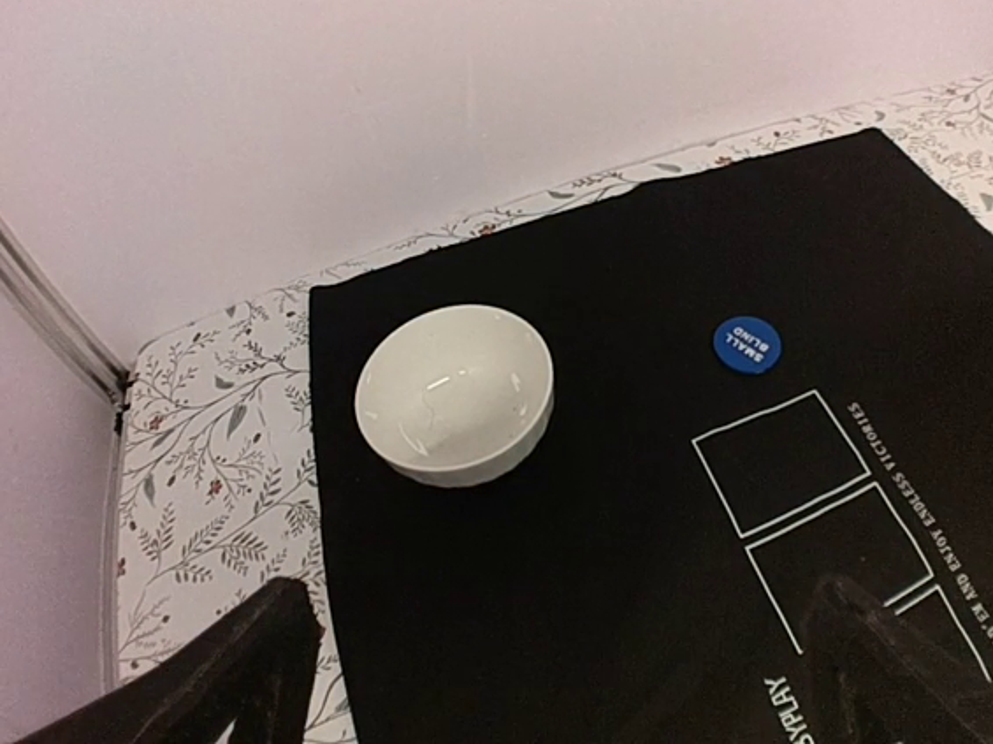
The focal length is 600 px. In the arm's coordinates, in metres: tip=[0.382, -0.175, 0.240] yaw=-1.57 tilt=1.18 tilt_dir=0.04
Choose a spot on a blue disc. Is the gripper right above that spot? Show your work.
Blue disc: at (751, 342)
Where the gripper would land: (608, 709)
Offset right in the picture ~ 0.111 m
Offset up in the picture ~ 0.232 m
Picture right, in the arm's axes = (cos(yaw), sin(yaw)) = (cos(-1.57), sin(-1.57)) = (0.001, -1.000)
Picture up, in the arm's axes = (-sin(yaw), cos(yaw)) = (1.000, 0.001)
Move = offset right * picture right + offset up * picture up = 0.111 * (0.001, -1.000) + 0.232 * (1.000, 0.001) = (0.232, -0.111) m
Target = tip + move = (0.382, -0.175) + (0.232, -0.111) = (0.614, -0.286) m
Length of the move = sqrt(0.232**2 + (-0.111)**2) = 0.257 m
Lined up (within 0.02 m)? 0.257 >= 0.02, so no
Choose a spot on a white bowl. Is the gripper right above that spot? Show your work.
White bowl: at (456, 393)
Where the gripper would land: (608, 709)
Offset right in the picture ~ -0.091 m
Offset up in the picture ~ 0.195 m
Picture right, in the arm's axes = (cos(yaw), sin(yaw)) = (cos(-1.57), sin(-1.57)) = (0.001, -1.000)
Picture up, in the arm's axes = (-sin(yaw), cos(yaw)) = (1.000, 0.001)
Move = offset right * picture right + offset up * picture up = -0.091 * (0.001, -1.000) + 0.195 * (1.000, 0.001) = (0.195, 0.091) m
Target = tip + move = (0.382, -0.175) + (0.195, 0.091) = (0.577, -0.084) m
Length of the move = sqrt(0.195**2 + 0.091**2) = 0.215 m
Lined up (within 0.02 m)? 0.215 >= 0.02, so no
